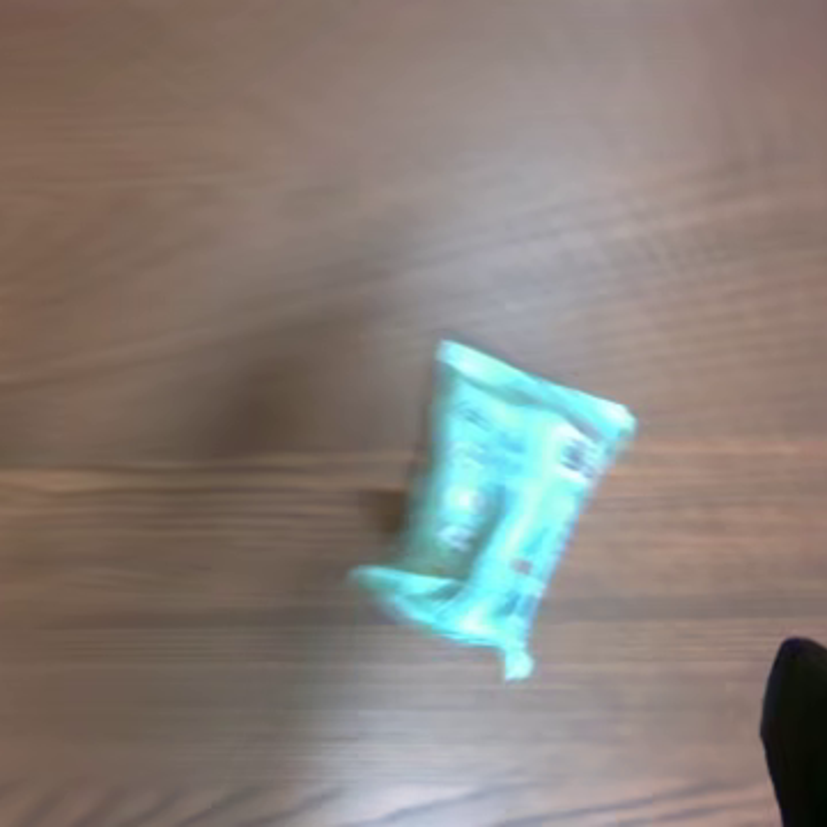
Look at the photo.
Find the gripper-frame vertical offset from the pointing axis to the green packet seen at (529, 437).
77 mm down

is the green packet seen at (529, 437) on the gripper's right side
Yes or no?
yes

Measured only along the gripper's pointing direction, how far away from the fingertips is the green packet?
roughly 214 mm

